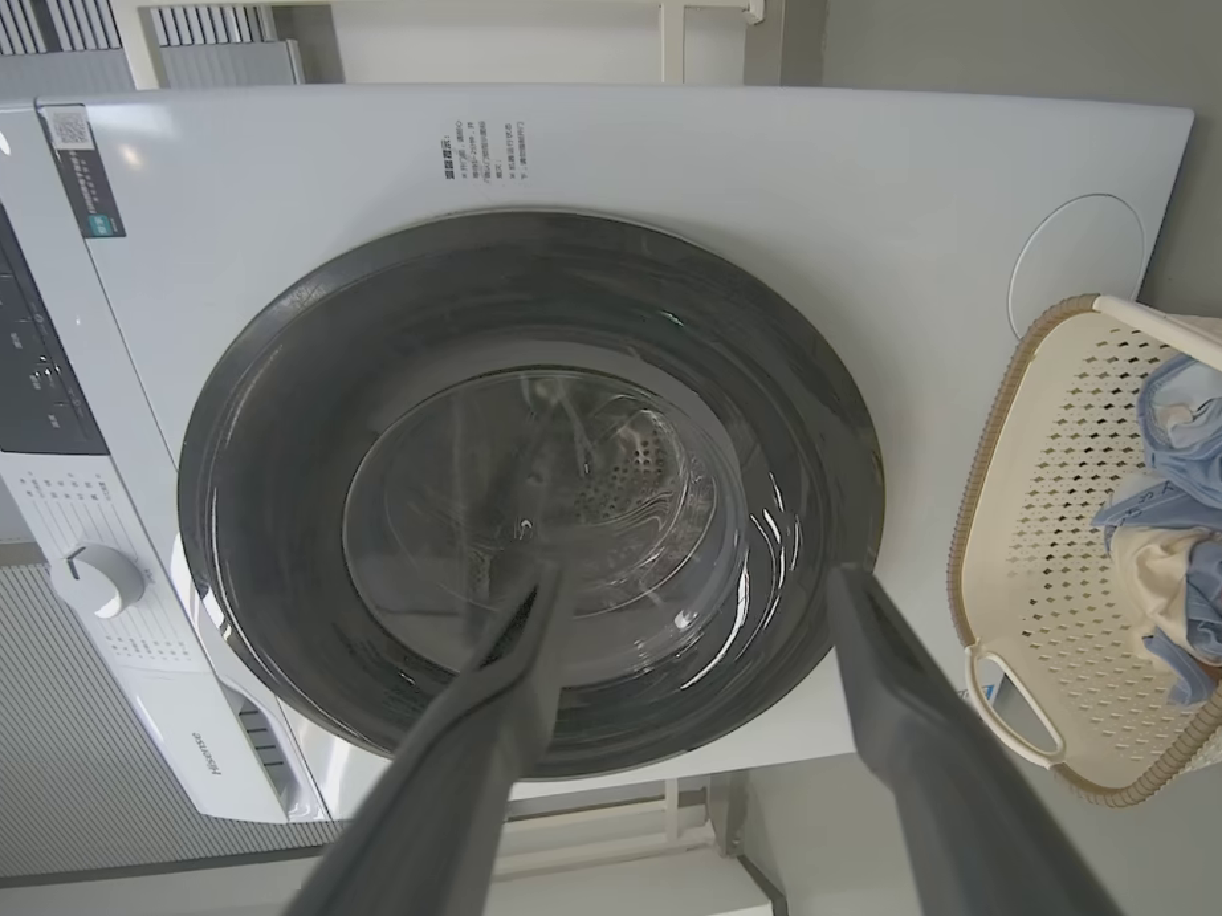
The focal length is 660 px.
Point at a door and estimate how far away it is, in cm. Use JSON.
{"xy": [272, 436], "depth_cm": 37.6}
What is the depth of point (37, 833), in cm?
190.0
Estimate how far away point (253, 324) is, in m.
0.342
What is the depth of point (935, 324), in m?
0.450
